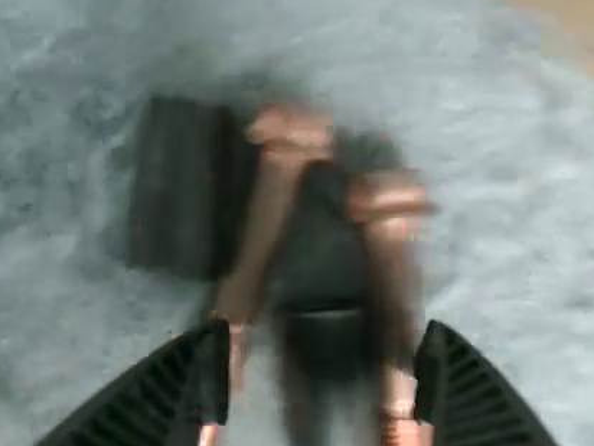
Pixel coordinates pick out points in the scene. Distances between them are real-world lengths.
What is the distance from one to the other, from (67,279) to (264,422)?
0.050 metres

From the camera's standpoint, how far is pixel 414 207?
11.8 centimetres

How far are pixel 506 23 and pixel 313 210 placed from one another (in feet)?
0.180

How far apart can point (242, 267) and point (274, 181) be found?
1.8cm

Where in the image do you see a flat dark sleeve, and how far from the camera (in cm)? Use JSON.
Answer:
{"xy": [179, 204], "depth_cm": 12.2}

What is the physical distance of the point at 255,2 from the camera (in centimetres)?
13.4

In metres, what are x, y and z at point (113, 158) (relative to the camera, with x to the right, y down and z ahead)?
(-0.038, -0.013, 0.134)

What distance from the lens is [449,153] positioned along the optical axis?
0.134 metres

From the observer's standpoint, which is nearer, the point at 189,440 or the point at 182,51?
the point at 189,440

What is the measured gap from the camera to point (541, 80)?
13.4cm

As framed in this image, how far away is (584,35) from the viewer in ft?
0.403

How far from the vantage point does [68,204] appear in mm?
133

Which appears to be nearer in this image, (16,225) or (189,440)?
(189,440)

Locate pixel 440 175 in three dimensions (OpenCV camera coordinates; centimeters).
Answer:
(2.9, -1.0, 13.4)

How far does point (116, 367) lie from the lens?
0.134 meters

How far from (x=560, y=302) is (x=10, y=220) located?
114 millimetres

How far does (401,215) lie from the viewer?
11.8 cm
